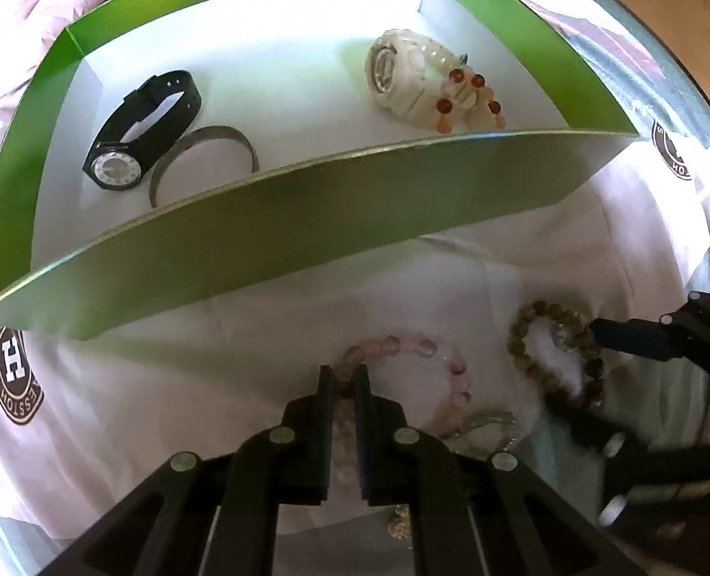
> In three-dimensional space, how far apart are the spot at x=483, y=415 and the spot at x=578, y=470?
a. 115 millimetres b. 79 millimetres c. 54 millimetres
b.
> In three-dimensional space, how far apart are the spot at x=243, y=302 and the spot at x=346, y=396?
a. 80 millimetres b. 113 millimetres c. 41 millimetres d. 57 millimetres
d.
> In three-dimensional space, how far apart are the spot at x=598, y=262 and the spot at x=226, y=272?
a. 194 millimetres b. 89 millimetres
a.
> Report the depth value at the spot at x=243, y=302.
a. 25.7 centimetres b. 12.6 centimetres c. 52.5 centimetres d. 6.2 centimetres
b.
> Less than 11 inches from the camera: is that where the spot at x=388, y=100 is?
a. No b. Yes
b.
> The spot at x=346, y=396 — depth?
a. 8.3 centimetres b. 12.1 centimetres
b.
